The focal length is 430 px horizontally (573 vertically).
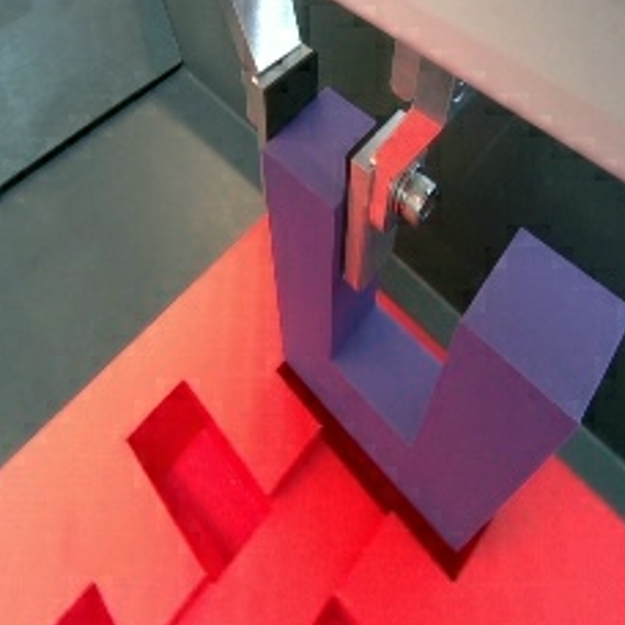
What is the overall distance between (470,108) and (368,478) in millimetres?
162

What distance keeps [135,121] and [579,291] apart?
0.37m

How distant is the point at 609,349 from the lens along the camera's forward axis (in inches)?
4.12

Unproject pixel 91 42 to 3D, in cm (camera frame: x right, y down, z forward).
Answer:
(-19.6, -18.0, 37.2)

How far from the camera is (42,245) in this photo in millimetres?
319

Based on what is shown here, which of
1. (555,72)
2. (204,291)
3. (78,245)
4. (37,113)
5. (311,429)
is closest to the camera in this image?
(555,72)

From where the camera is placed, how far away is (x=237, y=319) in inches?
8.83

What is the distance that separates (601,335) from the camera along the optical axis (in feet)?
0.35

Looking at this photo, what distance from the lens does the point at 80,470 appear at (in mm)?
190

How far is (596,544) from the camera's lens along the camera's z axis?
0.570 ft

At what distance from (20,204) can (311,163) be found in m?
0.32

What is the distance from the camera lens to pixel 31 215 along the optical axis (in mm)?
333

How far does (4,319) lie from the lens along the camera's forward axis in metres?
0.29

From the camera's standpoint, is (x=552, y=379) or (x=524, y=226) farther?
(x=524, y=226)

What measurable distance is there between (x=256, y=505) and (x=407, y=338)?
0.11 meters

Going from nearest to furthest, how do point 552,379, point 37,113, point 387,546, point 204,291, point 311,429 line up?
point 552,379 → point 387,546 → point 311,429 → point 204,291 → point 37,113

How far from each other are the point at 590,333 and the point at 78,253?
1.061 feet

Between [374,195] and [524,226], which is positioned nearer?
[374,195]

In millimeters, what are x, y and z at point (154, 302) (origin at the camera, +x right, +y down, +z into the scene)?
(-110, -5, 294)

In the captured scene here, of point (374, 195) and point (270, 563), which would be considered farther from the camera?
point (270, 563)

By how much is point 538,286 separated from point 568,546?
0.11 m

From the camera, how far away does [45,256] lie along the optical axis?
314 mm

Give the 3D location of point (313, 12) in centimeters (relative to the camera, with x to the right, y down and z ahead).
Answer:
(0.1, -15.2, 28.7)
